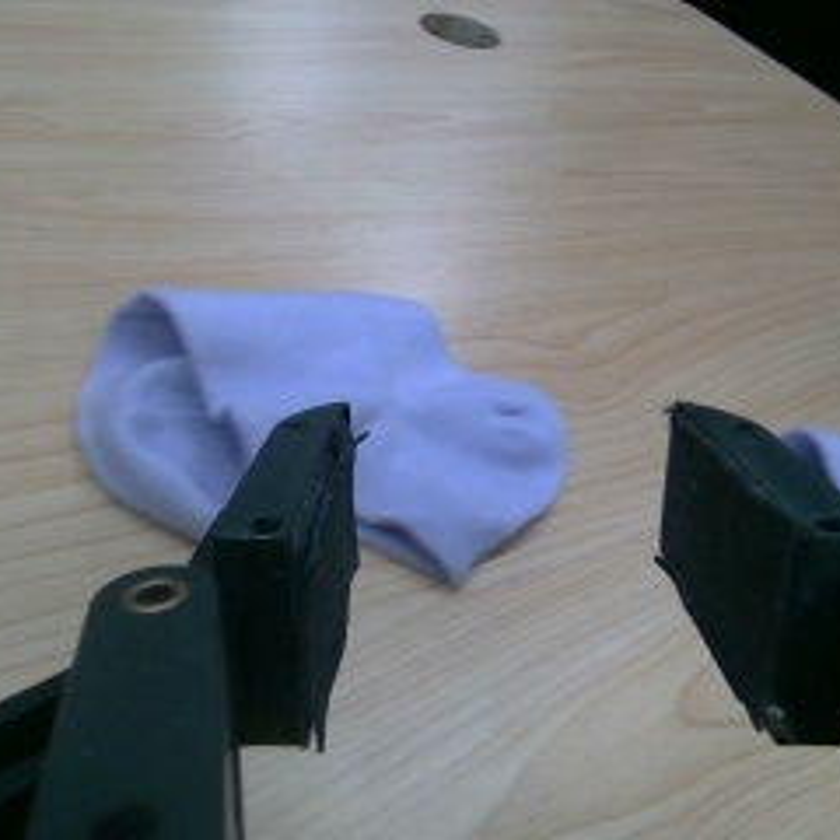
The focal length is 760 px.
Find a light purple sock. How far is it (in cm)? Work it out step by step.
Position in the image: (215, 358)
Edge pixels: (88, 380), (566, 466)
Size in pixels = √((566 - 88)² + (466 - 380)²) = 486 px
Physical size ≈ 13.3 cm
Distance = focal length · physical size / size in pixels = 760 · 13.3 / 486 = 20.8 cm
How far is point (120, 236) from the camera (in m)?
0.25
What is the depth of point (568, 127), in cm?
38.4
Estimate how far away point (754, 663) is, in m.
0.08
